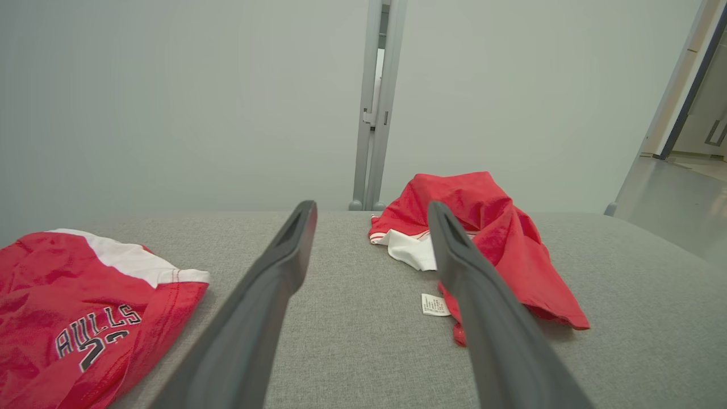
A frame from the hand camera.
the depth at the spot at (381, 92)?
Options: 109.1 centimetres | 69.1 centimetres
69.1 centimetres
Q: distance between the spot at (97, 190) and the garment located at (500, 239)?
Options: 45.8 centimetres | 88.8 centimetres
88.8 centimetres
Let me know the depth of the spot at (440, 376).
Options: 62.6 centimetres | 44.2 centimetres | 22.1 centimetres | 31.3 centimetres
22.1 centimetres
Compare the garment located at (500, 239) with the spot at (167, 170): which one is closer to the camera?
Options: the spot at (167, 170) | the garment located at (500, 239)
the garment located at (500, 239)
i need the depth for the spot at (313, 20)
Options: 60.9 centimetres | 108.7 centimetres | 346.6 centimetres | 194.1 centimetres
60.9 centimetres
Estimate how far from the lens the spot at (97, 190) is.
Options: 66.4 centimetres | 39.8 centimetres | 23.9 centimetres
66.4 centimetres
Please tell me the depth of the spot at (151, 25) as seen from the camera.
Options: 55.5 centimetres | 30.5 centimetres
55.5 centimetres
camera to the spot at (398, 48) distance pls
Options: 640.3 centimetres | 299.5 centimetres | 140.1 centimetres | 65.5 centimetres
65.5 centimetres
